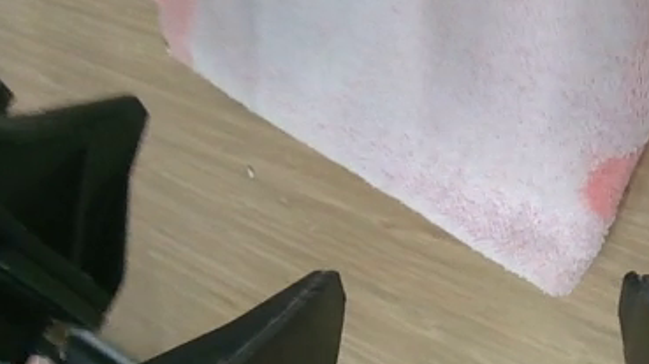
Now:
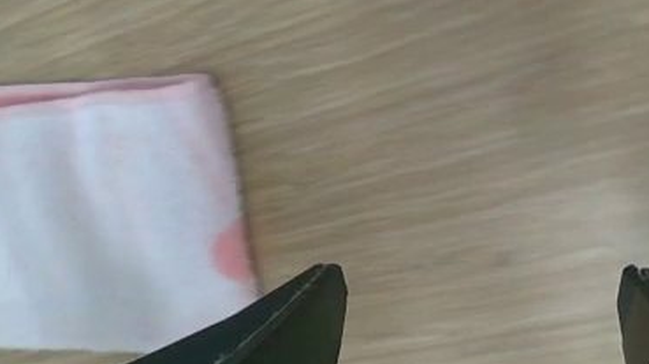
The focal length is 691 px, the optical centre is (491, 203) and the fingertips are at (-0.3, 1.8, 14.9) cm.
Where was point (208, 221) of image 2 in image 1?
[607, 135]
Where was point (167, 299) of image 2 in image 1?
[495, 185]
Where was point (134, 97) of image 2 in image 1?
out of view
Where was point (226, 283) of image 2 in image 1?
[581, 215]
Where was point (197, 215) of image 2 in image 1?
[596, 120]
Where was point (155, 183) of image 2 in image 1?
[560, 50]
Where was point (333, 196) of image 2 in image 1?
out of view
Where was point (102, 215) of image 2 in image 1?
[462, 50]
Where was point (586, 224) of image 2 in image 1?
out of view
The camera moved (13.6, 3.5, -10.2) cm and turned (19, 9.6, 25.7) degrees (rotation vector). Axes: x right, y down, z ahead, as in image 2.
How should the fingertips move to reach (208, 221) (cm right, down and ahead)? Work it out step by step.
Match in image 1: (607, 135)
Lens distortion: small
With the camera's turn undone = (607, 135) rotated by (-19, -9.6, -25.7) degrees = (504, 341)
Shift in x = 504 - 208 = 296 px
Pixels from centre = 504 - 491 = 13 px
Depth = (focal length * move right - pixels from centre * move ahead) / shift = (691 * 13.6 - 13 * (-10.2)) / 296 = (9397.6 - (-132.6)) / 296 = 9530.2 / 296 = 32.2 cm
Right of the camera = (x - centre x) * depth / focal length = (208 - 491) * 32.2 / 691 = -13.2 cm
Down from the camera = (y - centre y) * depth / focal length = (221 - 203) * 32.2 / 691 = 0.8 cm
Offset = (right, down, depth) - fingertips = (-13.2, 0.8, 32.2) - (-0.3, 1.8, 14.9) = (-12.9, -1.0, 17.3) cm
Between the fingers? no
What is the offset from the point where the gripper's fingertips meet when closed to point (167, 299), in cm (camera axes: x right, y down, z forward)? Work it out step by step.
Match in image 1: (495, 185)
Lens distortion: small
With the camera's turn undone = (495, 185) rotated by (-19, -9.6, -25.7) degrees = (423, 442)
Shift in x = 423 - 167 = 256 px
Pixels from centre = 423 - 491 = -68 px
Depth = (focal length * move right - pixels from centre * move ahead) / shift = (691 * 13.6 - (-68) * (-10.2)) / 256 = (9397.6 - 693.6) / 256 = 8704 / 256 = 34.0 cm
Right of the camera ~ -16.1 cm
Down from the camera ~ 4.8 cm
Offset = (right, down, depth) - fingertips = (-16.1, 4.8, 34.0) - (-0.3, 1.8, 14.9) = (-15.8, 3.0, 19.1) cm
Between the fingers? no
